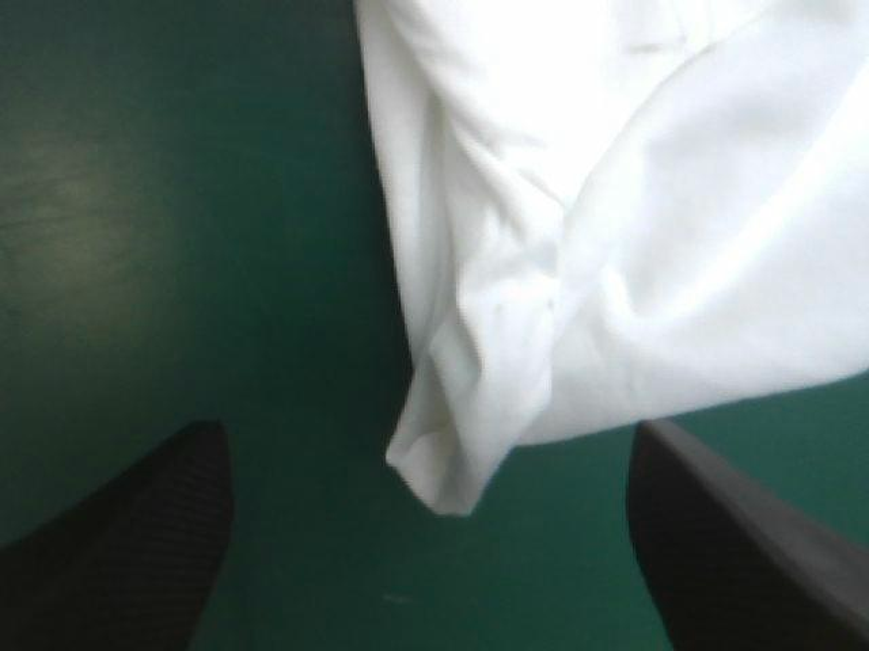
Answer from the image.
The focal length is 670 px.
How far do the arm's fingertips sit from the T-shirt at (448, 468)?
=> 1.9 cm
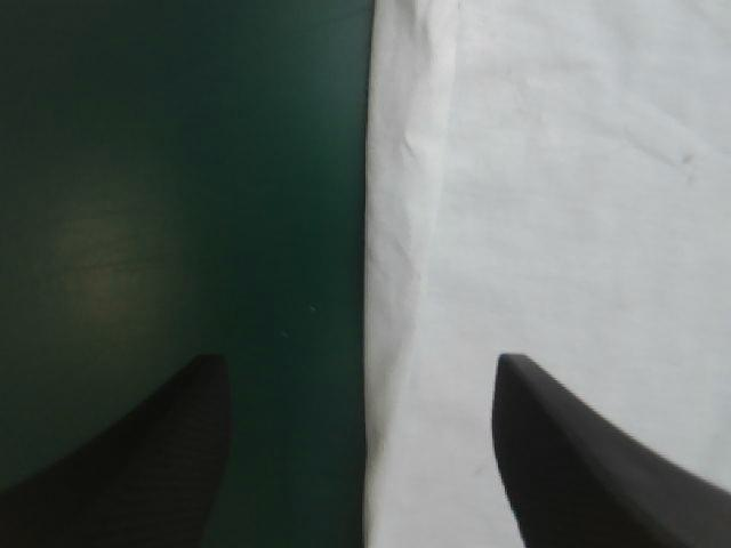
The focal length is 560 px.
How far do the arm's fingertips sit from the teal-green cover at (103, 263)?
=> 12.0 cm
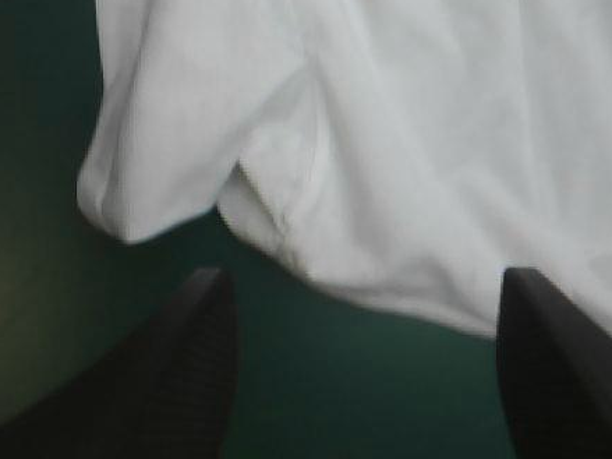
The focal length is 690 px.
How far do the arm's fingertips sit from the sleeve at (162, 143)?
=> 16.0 cm
